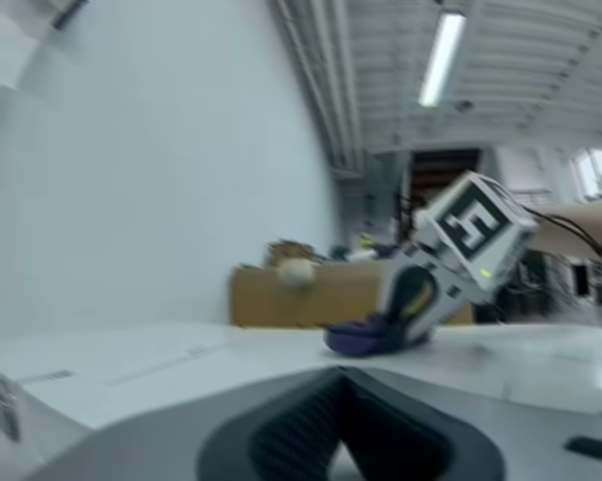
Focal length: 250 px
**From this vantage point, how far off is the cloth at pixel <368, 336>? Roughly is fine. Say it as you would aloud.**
ten inches

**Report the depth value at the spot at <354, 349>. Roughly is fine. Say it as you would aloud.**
nine inches

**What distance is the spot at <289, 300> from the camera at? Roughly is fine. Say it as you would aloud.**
thirty-three inches

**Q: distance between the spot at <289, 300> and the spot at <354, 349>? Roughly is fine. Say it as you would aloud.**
twenty-four inches

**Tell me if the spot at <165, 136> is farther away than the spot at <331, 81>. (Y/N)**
N

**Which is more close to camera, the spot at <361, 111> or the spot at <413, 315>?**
the spot at <413, 315>

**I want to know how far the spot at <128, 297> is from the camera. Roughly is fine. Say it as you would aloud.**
twenty inches

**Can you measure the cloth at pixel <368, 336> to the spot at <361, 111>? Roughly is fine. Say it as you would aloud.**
one hundred thirty-nine inches

